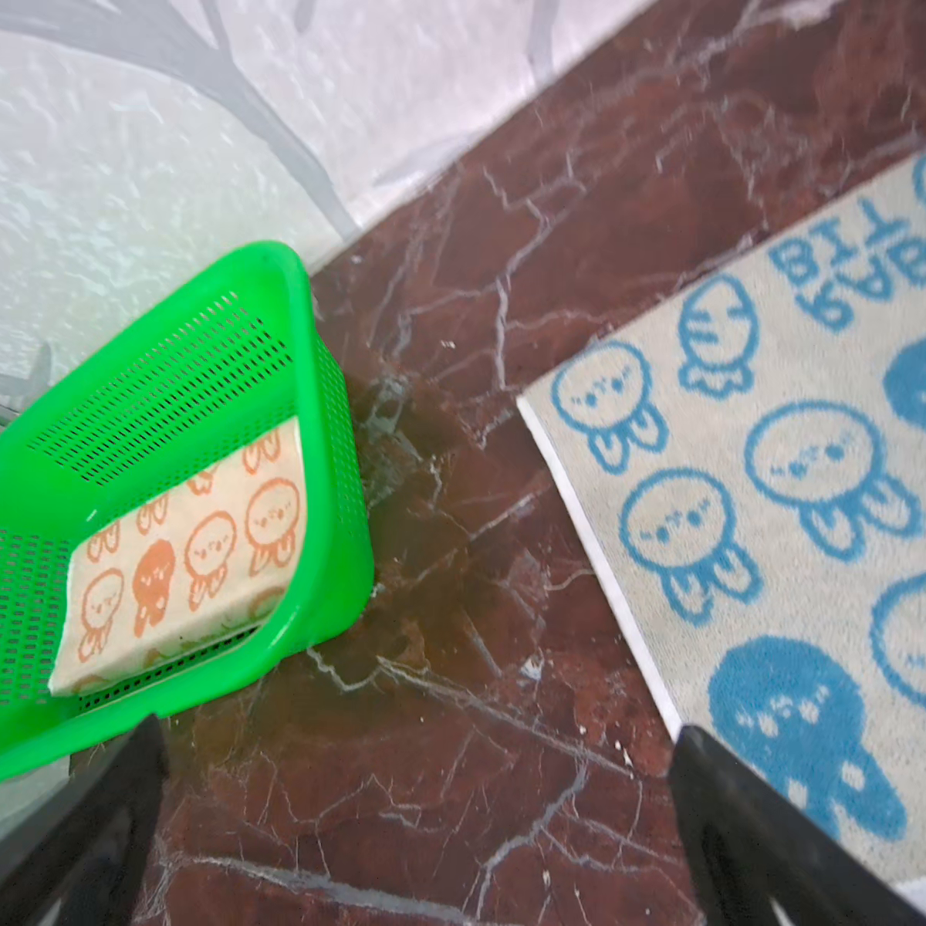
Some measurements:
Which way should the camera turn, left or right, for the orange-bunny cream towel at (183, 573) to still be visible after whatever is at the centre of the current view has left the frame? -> Left
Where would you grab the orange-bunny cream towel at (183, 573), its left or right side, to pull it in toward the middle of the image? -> Right
